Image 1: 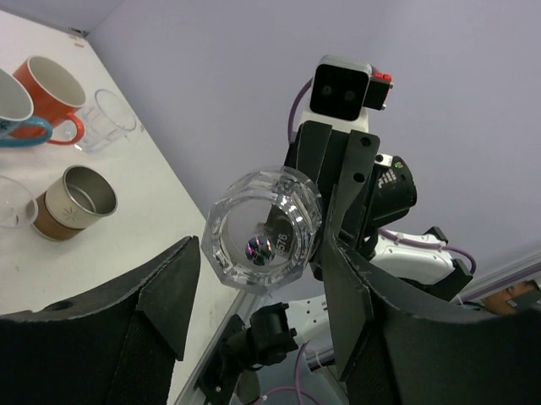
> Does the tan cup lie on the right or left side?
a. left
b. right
a. left
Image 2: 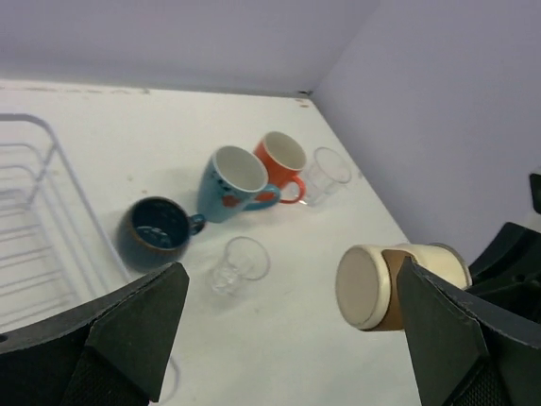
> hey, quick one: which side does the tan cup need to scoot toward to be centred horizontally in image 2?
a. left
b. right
a. left
